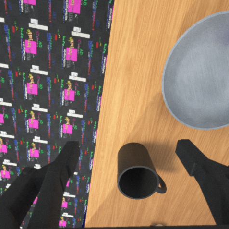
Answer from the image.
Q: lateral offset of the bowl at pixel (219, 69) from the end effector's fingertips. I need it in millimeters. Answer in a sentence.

The side offset from the fingertips to the bowl at pixel (219, 69) works out to 166 millimeters right.

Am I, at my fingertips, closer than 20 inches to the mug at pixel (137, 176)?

Yes.

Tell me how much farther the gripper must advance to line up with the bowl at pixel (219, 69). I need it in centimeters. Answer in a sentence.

In the pointing direction, the distance still to close between the jaws and the bowl at pixel (219, 69) is 15.9 centimeters.

